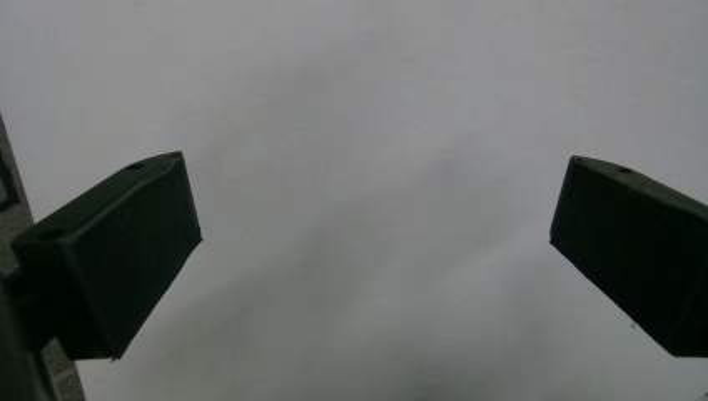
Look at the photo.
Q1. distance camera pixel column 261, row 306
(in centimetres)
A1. 13.5 centimetres

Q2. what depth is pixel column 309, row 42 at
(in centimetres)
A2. 17.1 centimetres

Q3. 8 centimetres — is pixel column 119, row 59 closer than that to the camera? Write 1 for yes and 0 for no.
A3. 0

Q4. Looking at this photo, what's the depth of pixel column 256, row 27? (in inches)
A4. 6.8 inches

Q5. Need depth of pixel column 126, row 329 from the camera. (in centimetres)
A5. 6.4 centimetres

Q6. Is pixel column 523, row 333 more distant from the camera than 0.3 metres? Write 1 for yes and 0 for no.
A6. 0

